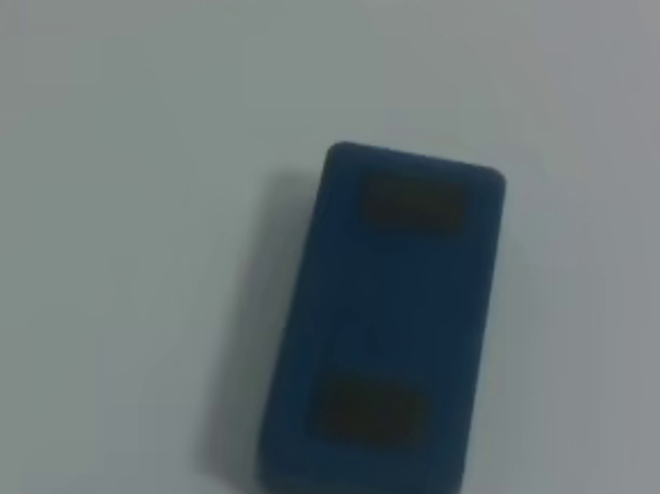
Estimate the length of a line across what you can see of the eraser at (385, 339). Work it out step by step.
Actual size ≈ 5.1 cm
Edges: (285, 322), (482, 357)
Apparent size = √((482 - 285)² + (357 - 322)²) = 200 px
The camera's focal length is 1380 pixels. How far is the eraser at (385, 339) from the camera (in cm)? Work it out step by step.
Distance from the camera = focal length · actual size / apparent size = 1380 · 5.1 / 200 = 35.2 cm
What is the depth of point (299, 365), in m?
0.35
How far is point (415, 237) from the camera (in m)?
0.36
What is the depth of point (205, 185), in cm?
41.5
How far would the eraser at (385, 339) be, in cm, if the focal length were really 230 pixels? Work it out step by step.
Distance from the camera = focal length · actual size / apparent size = 230 · 5.1 / 200 = 5.9 cm
